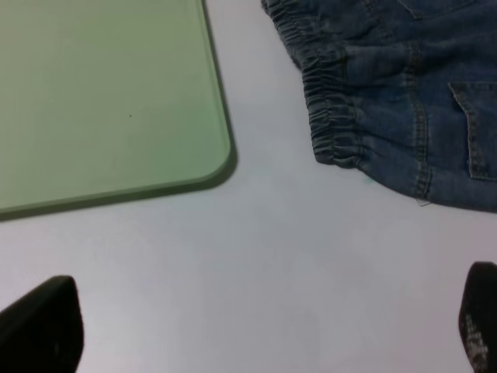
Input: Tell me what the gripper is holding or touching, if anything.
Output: Nothing
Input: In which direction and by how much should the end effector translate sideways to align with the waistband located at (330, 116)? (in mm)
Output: right 61 mm
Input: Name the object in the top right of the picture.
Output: Dark blue denim clothing
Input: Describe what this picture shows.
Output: A folded piece of dark blue denim clothing with an elastic waistband lies on a white surface near a pale green tray or lid, with two dark gripper fingers at the bottom corners.
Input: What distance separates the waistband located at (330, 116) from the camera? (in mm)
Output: 380 mm
